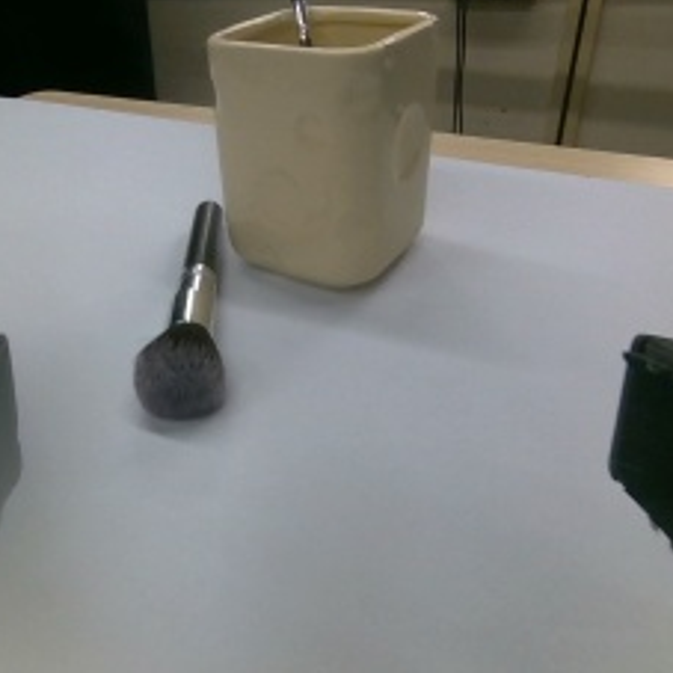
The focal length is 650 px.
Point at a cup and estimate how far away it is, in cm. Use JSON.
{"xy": [321, 105], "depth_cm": 24.8}
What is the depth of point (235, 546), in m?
0.193
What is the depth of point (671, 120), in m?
1.299
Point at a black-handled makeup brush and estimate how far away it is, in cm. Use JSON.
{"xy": [176, 360], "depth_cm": 23.1}
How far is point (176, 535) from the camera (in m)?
0.198
